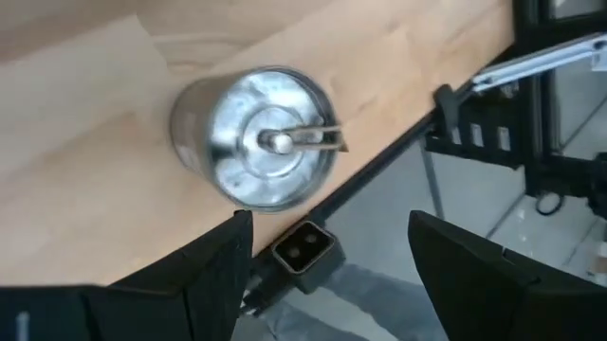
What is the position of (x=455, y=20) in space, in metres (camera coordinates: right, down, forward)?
(0.172, -0.177, 0.350)

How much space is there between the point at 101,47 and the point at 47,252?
128 mm

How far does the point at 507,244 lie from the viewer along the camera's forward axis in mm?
2592

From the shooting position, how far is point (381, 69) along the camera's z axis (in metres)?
0.30

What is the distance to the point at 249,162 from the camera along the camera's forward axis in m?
0.15

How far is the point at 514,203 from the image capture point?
8.157 feet

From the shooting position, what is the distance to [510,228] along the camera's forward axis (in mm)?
2546

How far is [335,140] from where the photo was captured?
177mm

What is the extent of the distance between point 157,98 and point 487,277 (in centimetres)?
20.5

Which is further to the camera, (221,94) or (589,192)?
(589,192)

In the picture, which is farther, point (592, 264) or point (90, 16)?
point (592, 264)

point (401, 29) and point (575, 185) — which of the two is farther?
point (575, 185)

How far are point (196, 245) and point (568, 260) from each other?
4.88 meters

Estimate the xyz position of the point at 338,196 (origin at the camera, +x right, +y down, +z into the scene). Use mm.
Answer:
(32, 23, 308)

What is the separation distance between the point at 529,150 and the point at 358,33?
1.322 ft

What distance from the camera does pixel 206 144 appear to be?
0.14m

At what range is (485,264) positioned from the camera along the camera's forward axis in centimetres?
6.8

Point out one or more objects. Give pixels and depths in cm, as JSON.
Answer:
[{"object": "shiny silver metal candle holder", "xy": [257, 134], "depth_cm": 15.4}]
